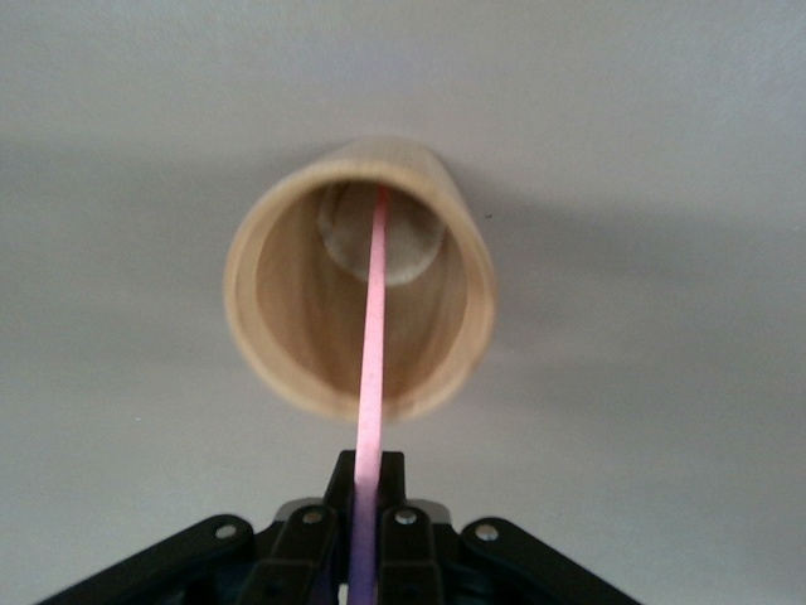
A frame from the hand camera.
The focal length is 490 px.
The camera is separated from the tan wooden cup by 8 inches.
Measured across, the tan wooden cup comes to 3 inches.
